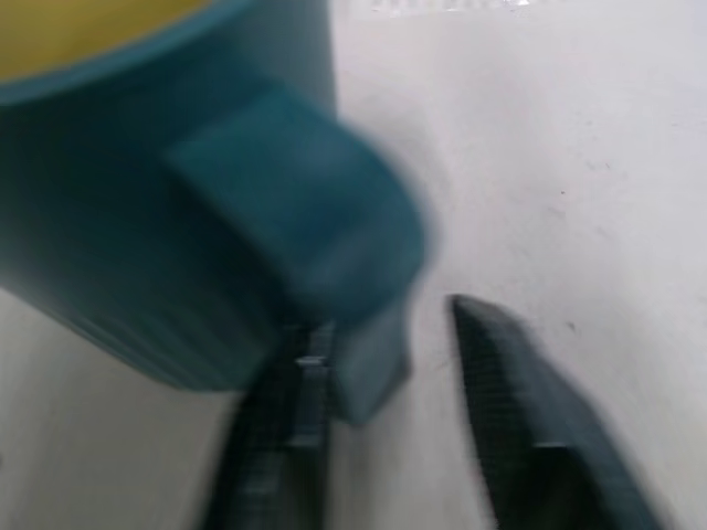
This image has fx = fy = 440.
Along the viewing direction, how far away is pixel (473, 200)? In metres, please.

0.141 m

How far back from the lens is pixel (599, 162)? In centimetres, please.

14.7 cm

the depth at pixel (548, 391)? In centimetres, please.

6.5 cm

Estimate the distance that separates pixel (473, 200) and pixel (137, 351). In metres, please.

0.106 m

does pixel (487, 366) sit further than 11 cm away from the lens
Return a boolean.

false

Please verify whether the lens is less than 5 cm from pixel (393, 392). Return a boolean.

false

